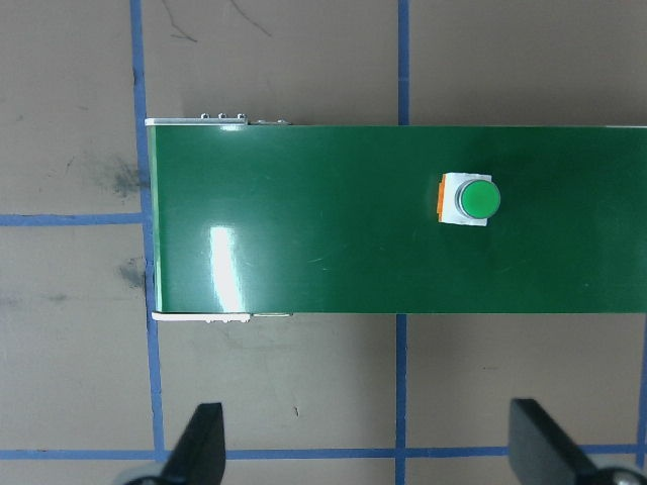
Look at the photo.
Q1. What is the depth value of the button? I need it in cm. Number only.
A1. 33

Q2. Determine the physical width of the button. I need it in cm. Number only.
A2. 3

